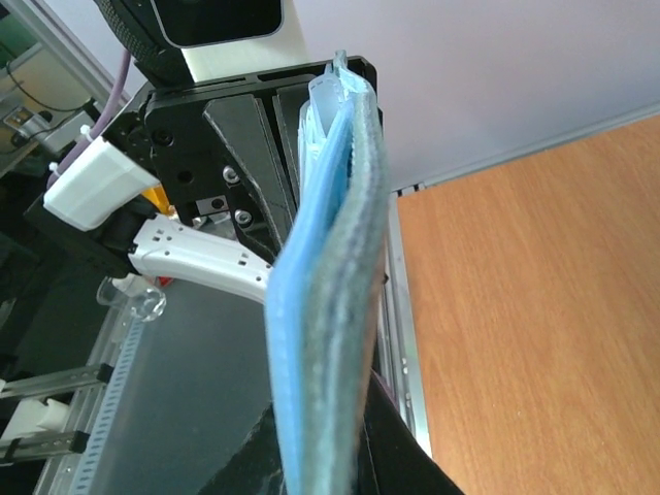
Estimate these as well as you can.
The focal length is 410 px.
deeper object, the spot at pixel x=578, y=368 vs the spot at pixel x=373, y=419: spot at pixel x=578, y=368
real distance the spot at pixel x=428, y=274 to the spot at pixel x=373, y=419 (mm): 513
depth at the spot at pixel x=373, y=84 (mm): 177
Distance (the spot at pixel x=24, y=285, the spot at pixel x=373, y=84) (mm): 3938
